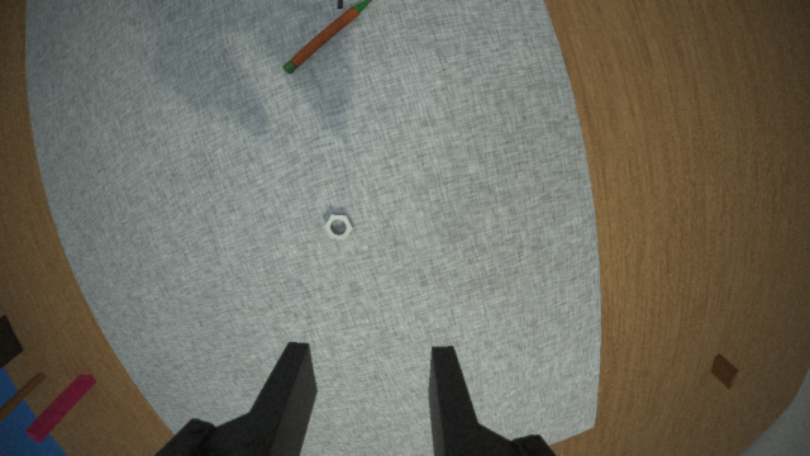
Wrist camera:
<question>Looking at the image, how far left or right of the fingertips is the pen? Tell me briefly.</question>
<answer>4.6 cm to the left.</answer>
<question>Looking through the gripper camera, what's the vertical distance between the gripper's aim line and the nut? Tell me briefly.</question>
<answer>About 0.1 cm up.</answer>
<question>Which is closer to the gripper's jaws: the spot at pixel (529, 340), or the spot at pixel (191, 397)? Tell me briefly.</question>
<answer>It's the spot at pixel (529, 340) that's closer.</answer>
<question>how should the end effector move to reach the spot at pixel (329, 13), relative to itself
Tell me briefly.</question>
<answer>You'd move 4.4 cm to the left, 17.6 cm up and 16.6 cm forward.</answer>
